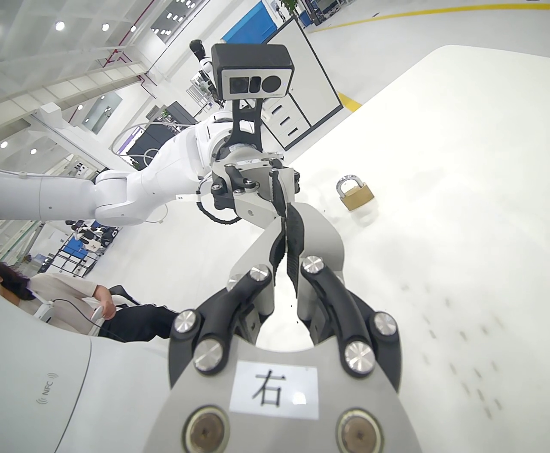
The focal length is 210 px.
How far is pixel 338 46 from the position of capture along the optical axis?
145.40 inches

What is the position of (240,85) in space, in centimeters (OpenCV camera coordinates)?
(-3.4, -11.5, 17.8)

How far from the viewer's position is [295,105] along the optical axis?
2.124 m

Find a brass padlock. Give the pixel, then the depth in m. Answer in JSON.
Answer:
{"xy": [356, 195], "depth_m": 0.314}

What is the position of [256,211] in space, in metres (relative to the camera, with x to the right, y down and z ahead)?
(-0.020, -0.003, 0.183)

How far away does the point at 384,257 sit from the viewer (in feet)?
0.845

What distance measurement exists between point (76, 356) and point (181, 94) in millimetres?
7331

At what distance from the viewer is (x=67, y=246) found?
445.6 centimetres

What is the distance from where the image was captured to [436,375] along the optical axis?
0.166m

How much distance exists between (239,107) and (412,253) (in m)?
0.258

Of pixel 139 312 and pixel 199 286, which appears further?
pixel 199 286

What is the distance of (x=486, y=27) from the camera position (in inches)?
57.10

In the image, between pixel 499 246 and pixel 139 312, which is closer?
pixel 499 246

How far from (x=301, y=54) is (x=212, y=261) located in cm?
218.4

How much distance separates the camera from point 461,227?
0.219 metres

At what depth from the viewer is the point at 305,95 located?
2081 millimetres

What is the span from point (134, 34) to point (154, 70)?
3.081ft

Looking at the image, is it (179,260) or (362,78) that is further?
(179,260)
